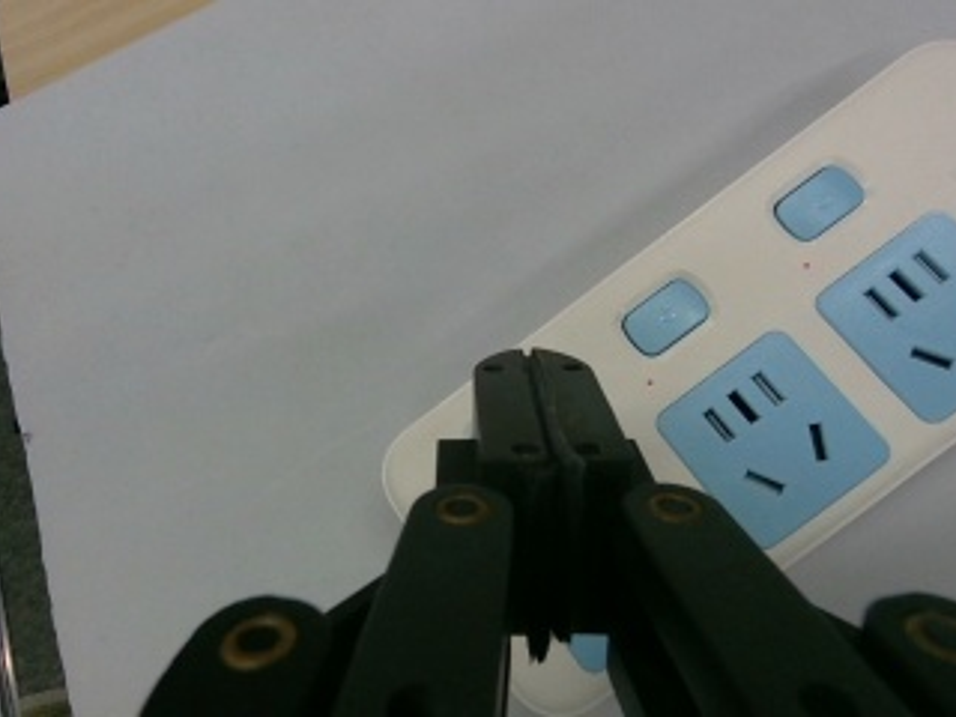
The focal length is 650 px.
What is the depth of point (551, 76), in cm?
19.5
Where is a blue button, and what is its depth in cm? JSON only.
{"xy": [820, 201], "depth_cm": 14.1}
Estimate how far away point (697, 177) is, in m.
0.180
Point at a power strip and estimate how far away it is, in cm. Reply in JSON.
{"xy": [873, 291], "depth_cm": 13.5}
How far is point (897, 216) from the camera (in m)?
0.137
